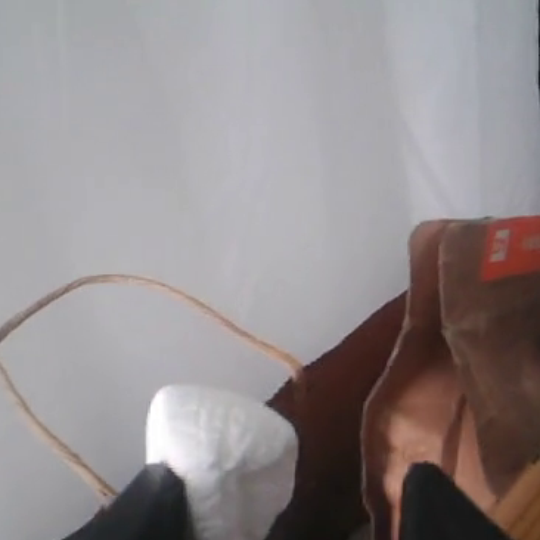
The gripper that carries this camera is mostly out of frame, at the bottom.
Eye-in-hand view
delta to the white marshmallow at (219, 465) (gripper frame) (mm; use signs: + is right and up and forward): (-11, 14, -7)
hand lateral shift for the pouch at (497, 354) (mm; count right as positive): 54
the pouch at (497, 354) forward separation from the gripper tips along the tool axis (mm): 72
